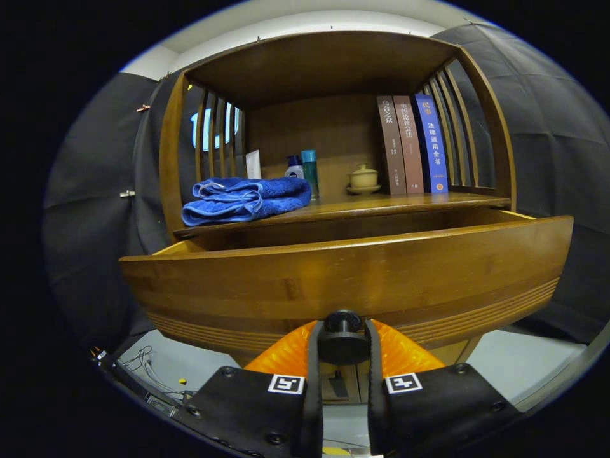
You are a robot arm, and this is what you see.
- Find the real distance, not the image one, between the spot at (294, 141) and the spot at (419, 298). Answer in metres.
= 0.571
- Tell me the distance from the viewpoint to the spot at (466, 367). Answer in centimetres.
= 4.6
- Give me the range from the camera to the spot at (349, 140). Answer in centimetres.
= 53.4
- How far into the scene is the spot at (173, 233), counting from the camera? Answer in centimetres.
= 29.0
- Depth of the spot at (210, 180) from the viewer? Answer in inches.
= 13.9
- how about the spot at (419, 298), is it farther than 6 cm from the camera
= Yes.
